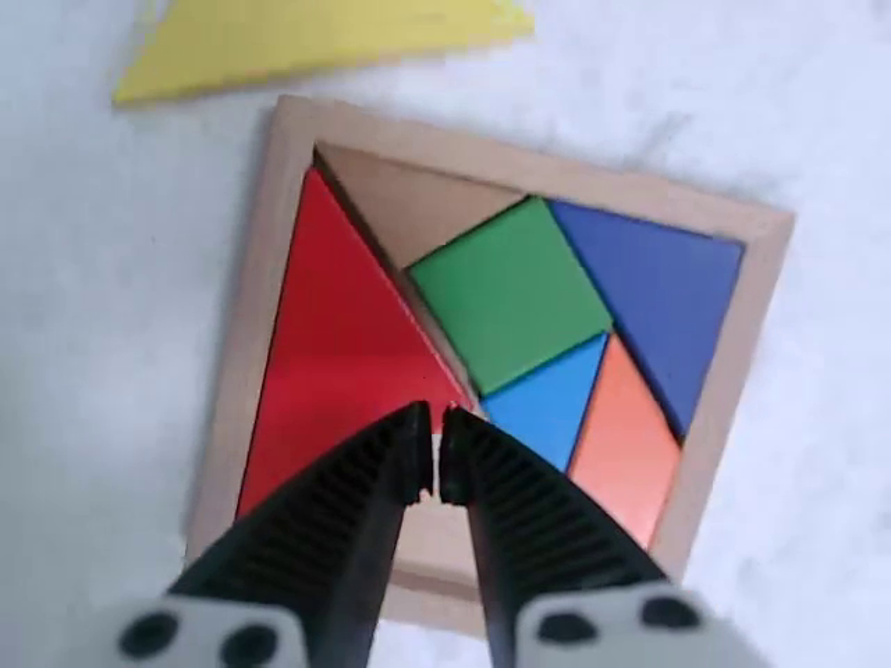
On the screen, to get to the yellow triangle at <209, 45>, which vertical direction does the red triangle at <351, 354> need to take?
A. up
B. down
A.
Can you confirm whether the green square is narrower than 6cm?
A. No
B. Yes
B.
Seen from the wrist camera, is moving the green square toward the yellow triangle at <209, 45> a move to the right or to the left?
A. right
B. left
B.
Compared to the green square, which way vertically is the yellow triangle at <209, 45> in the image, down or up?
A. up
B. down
A.
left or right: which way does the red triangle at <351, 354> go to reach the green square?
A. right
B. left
A.
